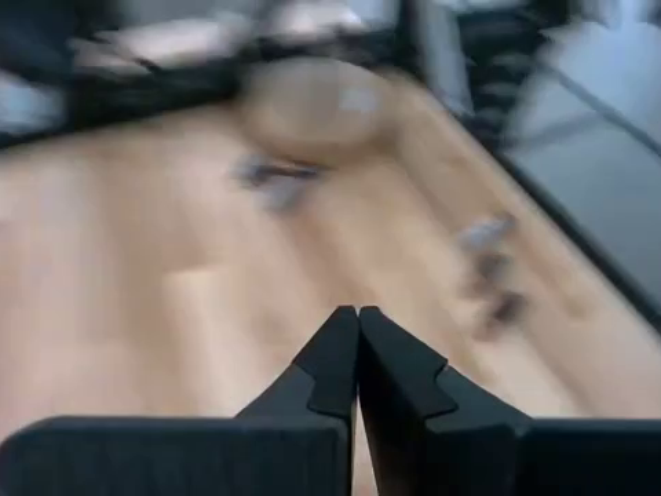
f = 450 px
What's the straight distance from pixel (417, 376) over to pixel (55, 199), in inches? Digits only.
16.9
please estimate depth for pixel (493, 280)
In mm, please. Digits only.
361
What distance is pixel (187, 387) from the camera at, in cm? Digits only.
29.8
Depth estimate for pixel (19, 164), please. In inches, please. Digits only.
16.8
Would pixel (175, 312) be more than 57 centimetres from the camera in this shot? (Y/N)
N.
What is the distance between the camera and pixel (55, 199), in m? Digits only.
0.401
